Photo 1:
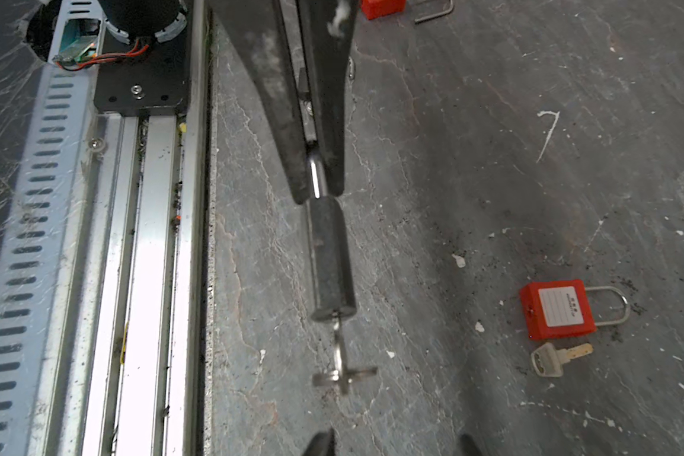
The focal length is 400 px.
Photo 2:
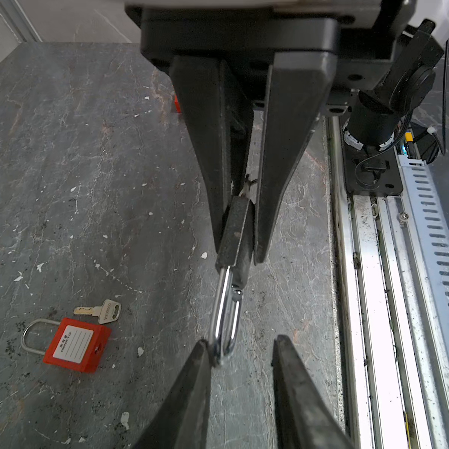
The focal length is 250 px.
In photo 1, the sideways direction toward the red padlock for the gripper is right.
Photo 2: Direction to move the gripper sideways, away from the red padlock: right.
